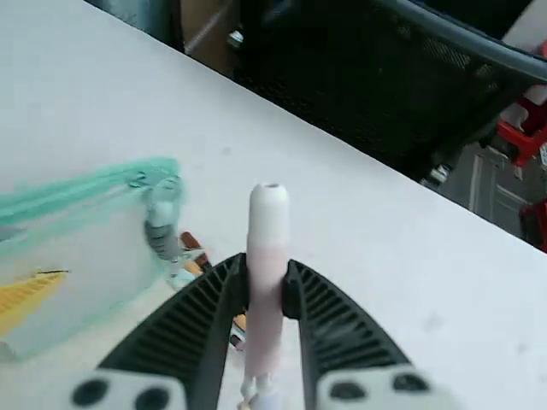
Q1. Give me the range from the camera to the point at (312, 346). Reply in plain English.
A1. About 3.6 inches.

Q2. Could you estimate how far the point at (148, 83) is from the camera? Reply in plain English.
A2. Close to 21.3 inches.

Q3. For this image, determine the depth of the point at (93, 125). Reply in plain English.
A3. 18.8 inches or so.

